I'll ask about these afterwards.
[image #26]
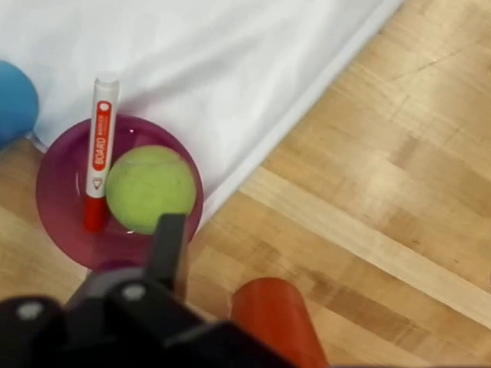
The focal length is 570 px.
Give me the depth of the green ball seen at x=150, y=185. It's about 0.377m away.
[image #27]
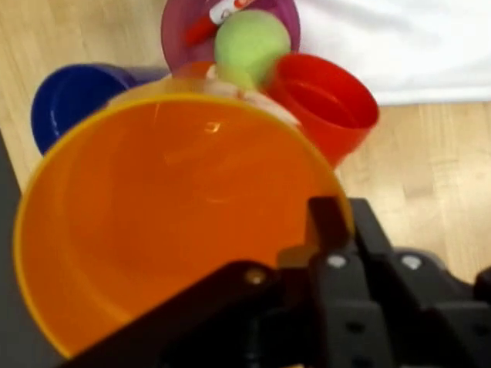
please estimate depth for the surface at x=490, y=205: Approximately 0.513m.
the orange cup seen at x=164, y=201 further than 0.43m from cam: Nope
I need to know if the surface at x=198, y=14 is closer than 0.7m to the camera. Yep
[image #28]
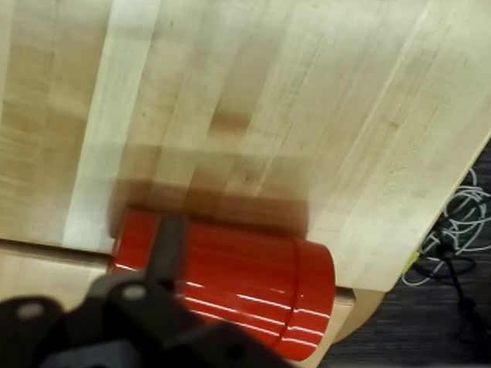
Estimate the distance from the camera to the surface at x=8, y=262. That's 0.414m.
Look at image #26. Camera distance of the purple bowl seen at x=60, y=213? It's 0.415m away.
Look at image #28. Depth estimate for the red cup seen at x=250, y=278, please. Roughly 0.374m from the viewpoint.
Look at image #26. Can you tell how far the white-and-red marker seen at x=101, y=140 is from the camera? I'd estimate 0.377m.
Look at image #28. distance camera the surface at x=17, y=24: The surface at x=17, y=24 sits about 0.321m away.
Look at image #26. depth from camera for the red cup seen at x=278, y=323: It's about 0.392m away.
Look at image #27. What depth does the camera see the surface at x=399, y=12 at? Roughly 0.485m.
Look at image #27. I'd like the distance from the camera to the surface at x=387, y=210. Close to 0.533m.
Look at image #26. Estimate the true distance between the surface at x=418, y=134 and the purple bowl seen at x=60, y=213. Around 0.278m, point to point.
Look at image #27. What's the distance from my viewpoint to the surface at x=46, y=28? Somewhere near 0.547m.
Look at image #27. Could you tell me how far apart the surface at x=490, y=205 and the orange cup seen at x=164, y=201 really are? Straight line: 0.388m.
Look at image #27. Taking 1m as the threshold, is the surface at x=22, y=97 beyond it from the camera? Nope
